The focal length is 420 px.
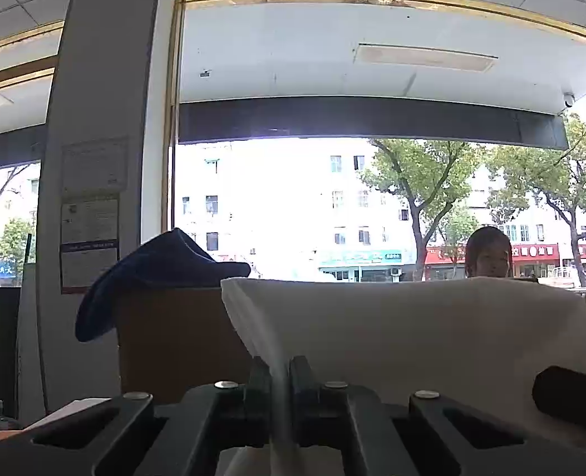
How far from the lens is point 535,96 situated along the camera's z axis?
3.588 m

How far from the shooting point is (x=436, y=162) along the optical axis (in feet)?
12.891

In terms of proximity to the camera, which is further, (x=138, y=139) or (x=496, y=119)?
(x=496, y=119)

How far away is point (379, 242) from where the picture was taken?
383.9 cm

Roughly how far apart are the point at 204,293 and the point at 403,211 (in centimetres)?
371.3

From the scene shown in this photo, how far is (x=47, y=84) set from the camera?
113.19 inches

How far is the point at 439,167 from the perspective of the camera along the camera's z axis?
3.927m

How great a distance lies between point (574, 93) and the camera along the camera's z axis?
11.028ft

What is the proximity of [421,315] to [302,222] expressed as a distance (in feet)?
11.853

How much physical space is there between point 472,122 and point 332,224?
6.005 feet

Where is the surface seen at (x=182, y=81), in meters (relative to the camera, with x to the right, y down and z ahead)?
(-0.942, -1.372, 3.346)

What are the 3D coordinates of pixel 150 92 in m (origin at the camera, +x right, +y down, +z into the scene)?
(-0.644, -0.678, 1.754)

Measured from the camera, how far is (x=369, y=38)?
9.366 feet

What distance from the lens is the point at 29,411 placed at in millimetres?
1568

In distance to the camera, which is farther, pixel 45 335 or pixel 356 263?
pixel 356 263

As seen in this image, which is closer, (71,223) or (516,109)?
(71,223)

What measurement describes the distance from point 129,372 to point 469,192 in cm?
408.8
